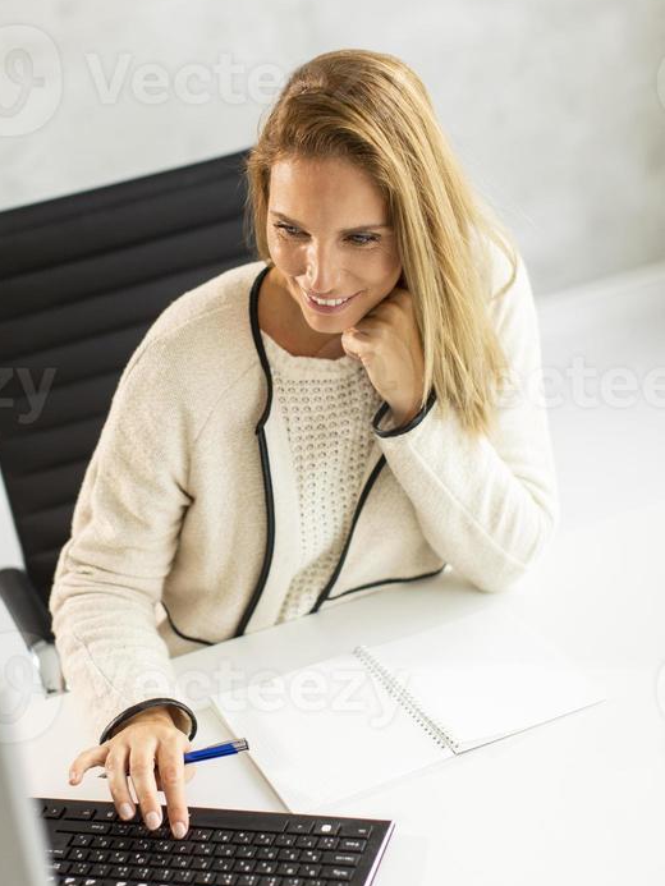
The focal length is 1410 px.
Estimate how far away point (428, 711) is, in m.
1.35
